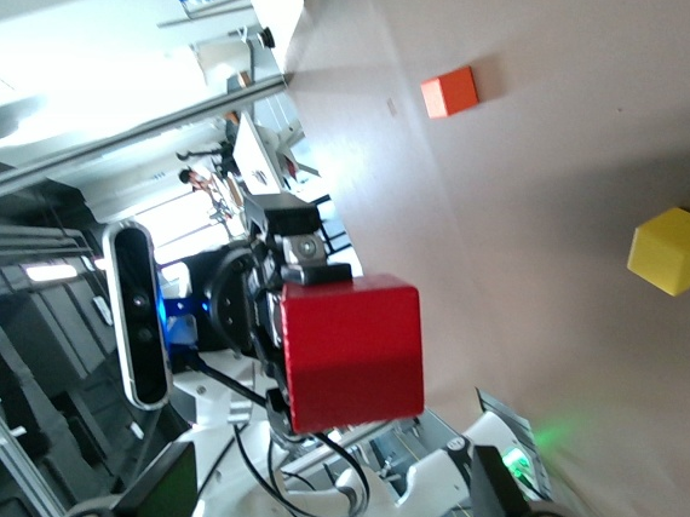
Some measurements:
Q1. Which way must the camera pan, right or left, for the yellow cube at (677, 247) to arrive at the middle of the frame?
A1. right

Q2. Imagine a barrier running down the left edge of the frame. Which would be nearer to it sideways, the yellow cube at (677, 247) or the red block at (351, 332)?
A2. the red block

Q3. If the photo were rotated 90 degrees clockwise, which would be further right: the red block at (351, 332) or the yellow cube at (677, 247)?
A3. the yellow cube

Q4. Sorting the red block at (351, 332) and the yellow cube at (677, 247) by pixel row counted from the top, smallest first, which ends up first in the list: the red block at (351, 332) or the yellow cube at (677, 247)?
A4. the yellow cube

